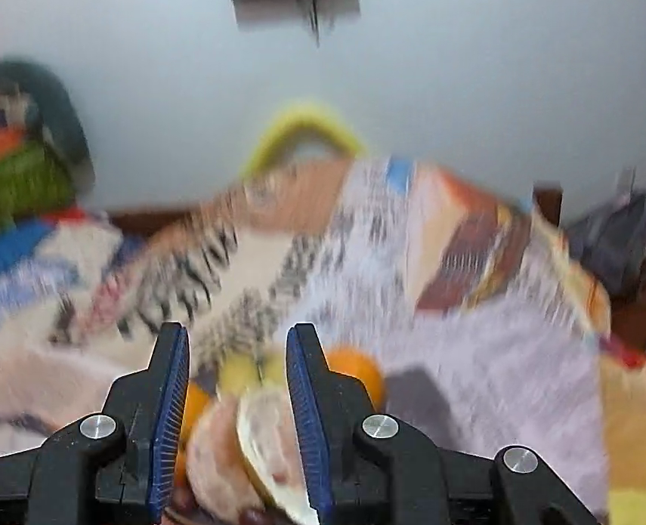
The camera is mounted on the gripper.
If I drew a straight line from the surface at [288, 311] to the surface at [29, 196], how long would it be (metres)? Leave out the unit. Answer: 1.411
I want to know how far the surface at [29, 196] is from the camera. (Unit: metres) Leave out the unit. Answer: 1.470
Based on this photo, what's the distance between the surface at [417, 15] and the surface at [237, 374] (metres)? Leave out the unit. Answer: 1.363
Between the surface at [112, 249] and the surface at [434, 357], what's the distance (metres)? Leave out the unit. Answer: 0.878
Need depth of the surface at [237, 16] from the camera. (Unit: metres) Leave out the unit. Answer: 1.397
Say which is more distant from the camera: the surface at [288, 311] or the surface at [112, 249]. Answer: surface at [112, 249]
